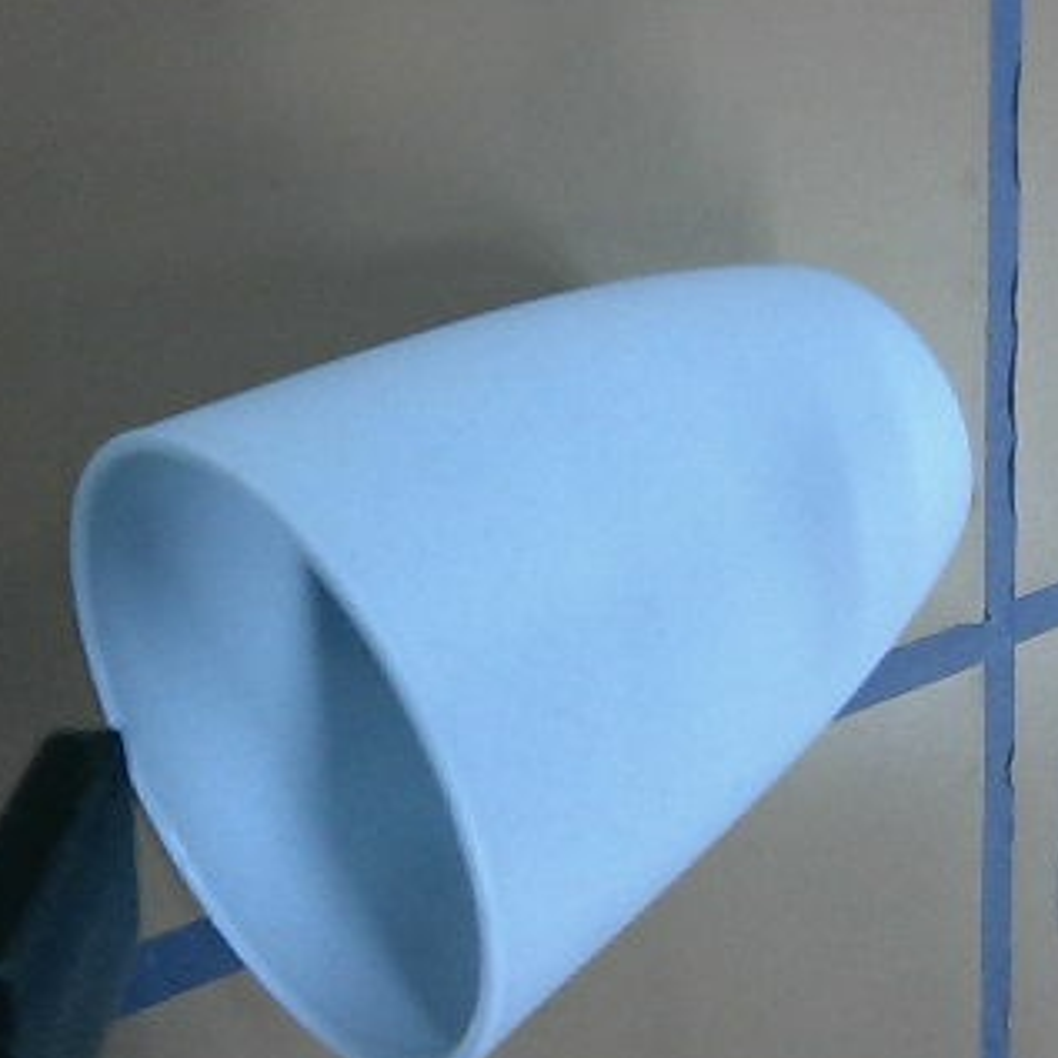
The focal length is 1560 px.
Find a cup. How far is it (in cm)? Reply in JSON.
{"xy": [468, 612], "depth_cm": 15.0}
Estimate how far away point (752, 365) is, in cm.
18.9
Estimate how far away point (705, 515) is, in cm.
17.2
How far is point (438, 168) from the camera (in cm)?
22.7
